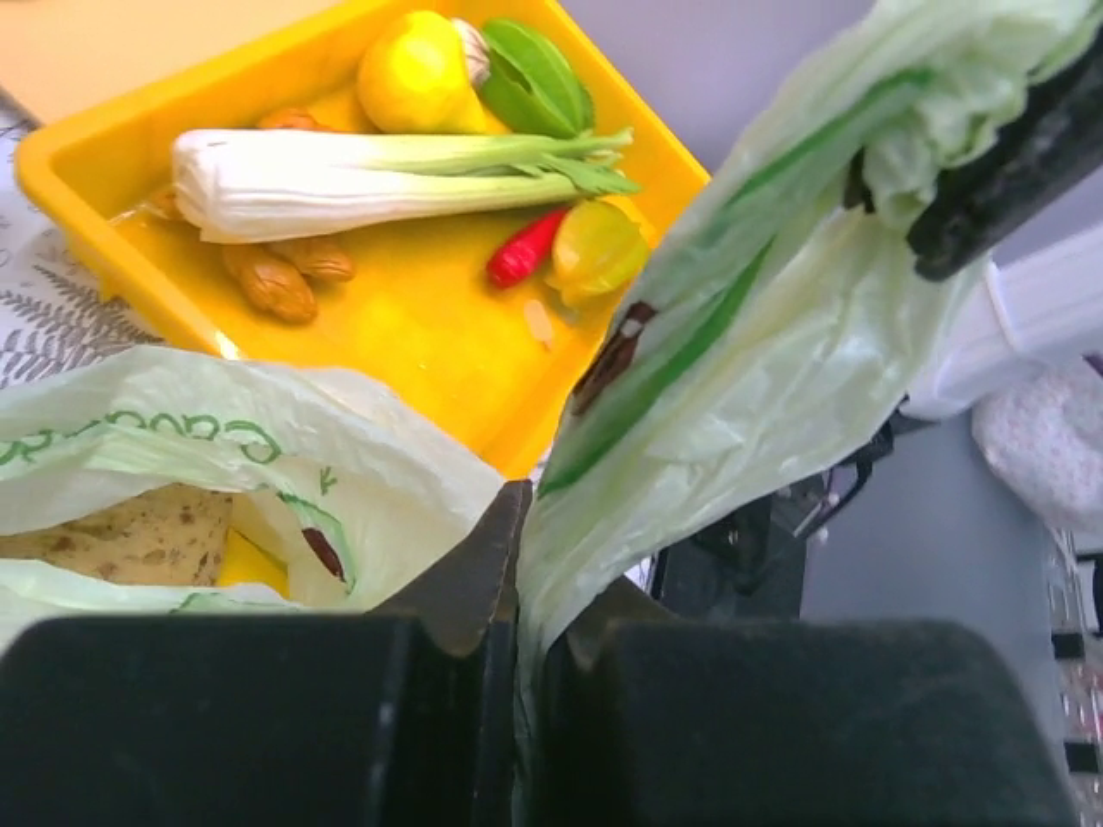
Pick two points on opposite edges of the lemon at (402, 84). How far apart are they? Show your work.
Actual size ≈ 6.7 cm
Edges: (359, 98), (466, 66)
Size in pixels = √((466 − 359)² + (98 − 66)²) = 112 px
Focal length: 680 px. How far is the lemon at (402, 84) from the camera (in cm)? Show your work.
Distance = focal length × actual size ÷ size in pixels = 680 × 6.7 ÷ 112 = 40.7 cm
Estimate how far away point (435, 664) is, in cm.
3.9
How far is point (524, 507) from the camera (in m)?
0.13
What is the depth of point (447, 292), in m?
0.42
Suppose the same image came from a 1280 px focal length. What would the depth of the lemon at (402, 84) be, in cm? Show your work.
Distance = focal length × actual size ÷ size in pixels = 1280 × 6.7 ÷ 112 = 76.6 cm
